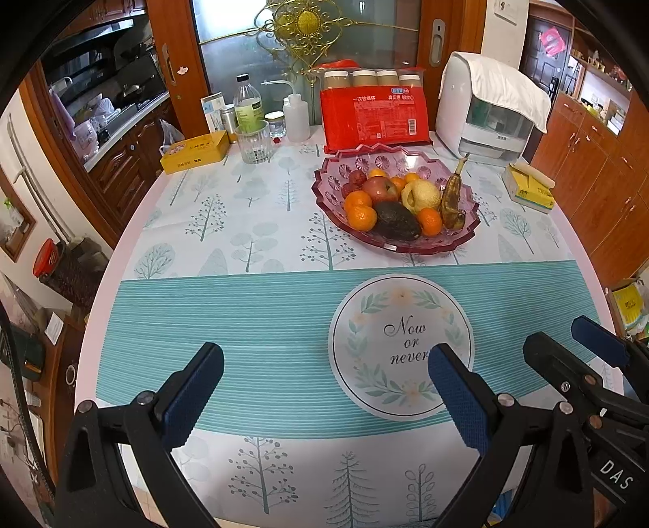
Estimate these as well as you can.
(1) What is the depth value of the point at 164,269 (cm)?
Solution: 38.0 cm
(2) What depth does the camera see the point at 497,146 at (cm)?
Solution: 46.2 cm
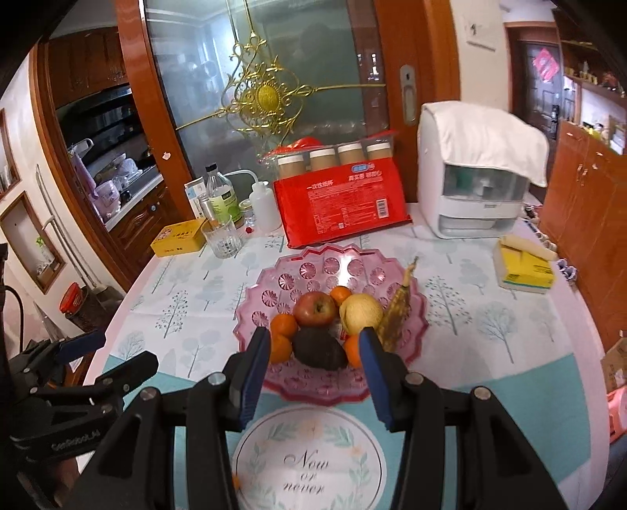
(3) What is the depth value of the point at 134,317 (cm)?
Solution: 46.9 cm
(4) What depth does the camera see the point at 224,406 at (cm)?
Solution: 6.9 cm
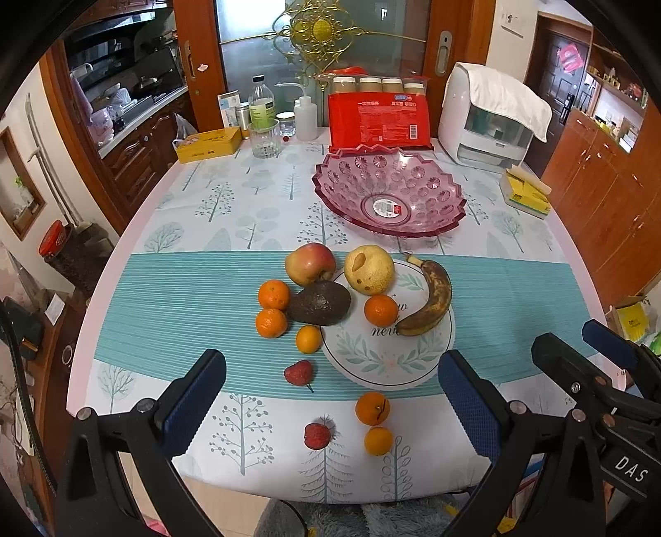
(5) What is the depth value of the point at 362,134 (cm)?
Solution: 54.4 cm
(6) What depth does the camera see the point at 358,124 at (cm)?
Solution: 52.8 cm
